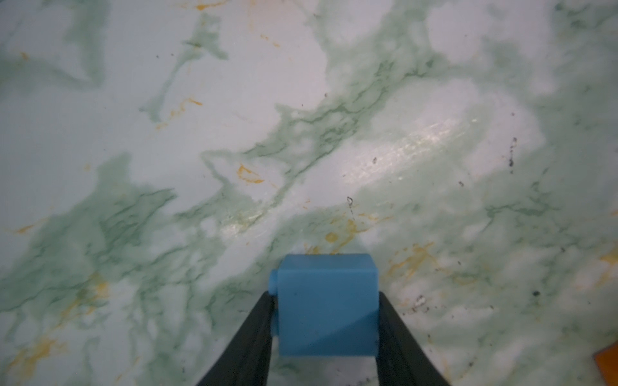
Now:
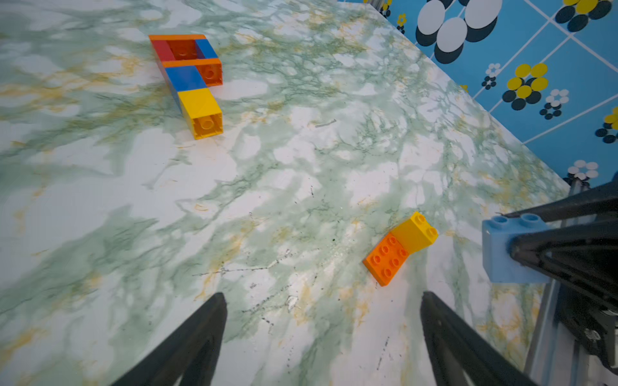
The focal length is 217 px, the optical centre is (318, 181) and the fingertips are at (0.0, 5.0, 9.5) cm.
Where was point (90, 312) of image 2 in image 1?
[105, 334]
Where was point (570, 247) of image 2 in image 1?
out of view
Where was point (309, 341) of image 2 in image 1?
out of view
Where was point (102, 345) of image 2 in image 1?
[128, 381]
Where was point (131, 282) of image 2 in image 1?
[150, 301]
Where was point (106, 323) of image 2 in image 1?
[128, 355]
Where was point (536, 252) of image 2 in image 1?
out of view
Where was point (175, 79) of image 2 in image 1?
out of view
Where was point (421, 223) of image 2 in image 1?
out of view
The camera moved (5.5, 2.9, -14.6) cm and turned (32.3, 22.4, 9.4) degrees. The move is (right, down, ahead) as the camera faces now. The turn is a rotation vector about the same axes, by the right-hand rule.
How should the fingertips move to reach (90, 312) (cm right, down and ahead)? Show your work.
Same point in image 1: (105, 334)
Lens distortion: small
Without the rotation = (105, 334) rotated by (-32.3, -22.4, -9.4) degrees = (-6188, 7637)
Disparity in y = 7637 − 312 = 7325 px
Pixels from centre = 7637 − 181 = 7456 px
Depth = (focal length × move down − pixels from centre × move ahead) / disparity = (217 × 2.9 − 7456 × (-14.6)) / 7325 = (629.3 − (-108857.6)) / 7325 = 109486.9 / 7325 = 14.9 cm
Right of the camera ≈ -15.8 cm
Down from the camera ≈ 8.4 cm
From the fingertips = (right, down, depth) − fingertips = (-15.8, 8.4, 14.9) − (0.0, 5.0, 9.5) = (-15.8, 3.4, 5.4) cm
If I closed now, would that point be between the fingertips? no
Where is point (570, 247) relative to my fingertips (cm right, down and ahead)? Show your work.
Same point in image 1: out of view, so can't triangulate
Estimated depth ≈ 12.4 cm
Right of the camera ≈ 14.4 cm
Down from the camera ≈ 3.6 cm
From the fingertips = (right, down, depth) − fingertips = (14.4, 3.6, 12.4) − (0.0, 5.0, 9.5) = (14.4, -1.4, 2.9) cm
If I closed now, would that point be between the fingertips? no
